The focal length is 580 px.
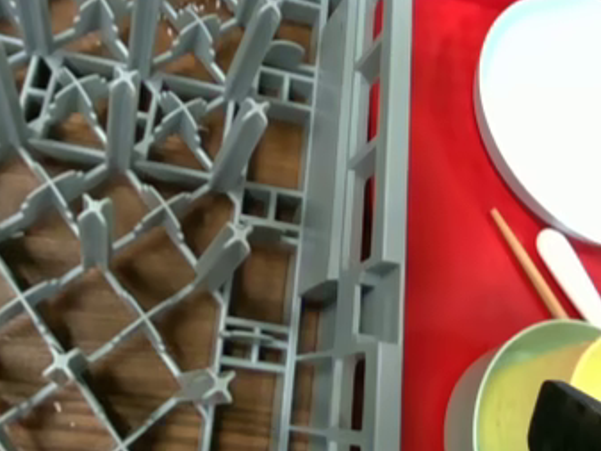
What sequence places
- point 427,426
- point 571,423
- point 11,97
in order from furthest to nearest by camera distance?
1. point 427,426
2. point 11,97
3. point 571,423

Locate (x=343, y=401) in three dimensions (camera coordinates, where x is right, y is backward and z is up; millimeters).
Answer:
(16, -231, -69)

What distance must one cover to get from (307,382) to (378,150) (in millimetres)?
122

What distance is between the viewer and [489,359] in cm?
28.6

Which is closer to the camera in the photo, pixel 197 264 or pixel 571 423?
pixel 571 423

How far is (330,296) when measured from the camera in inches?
10.87

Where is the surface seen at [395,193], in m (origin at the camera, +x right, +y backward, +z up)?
(0.035, -0.224, 0.012)

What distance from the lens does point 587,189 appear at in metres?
0.381

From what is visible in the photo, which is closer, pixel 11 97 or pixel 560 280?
pixel 11 97

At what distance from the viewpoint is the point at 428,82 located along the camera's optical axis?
370mm

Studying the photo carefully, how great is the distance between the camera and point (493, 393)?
26.7cm

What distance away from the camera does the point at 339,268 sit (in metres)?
0.254

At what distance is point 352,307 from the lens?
0.775 feet

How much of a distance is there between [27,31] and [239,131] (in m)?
0.124

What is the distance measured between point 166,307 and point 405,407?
13.5cm

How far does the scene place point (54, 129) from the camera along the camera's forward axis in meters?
0.285

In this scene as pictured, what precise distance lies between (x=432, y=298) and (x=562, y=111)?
0.167 m
